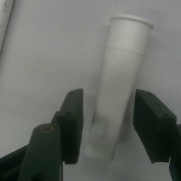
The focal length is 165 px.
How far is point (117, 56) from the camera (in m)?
0.096
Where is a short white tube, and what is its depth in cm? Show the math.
Pixel: (125, 56)
Opposite edges: (105, 159), (133, 16)
Span in the image = sqrt((133 - 105)^2 + (159 - 16)^2) = 146 px
Real span ≈ 8.8 cm
Distance = focal length * real span / span in the image = 165 * 8.8 / 146 = 9.9 cm
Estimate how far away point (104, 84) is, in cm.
10.1
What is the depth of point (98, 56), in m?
0.118
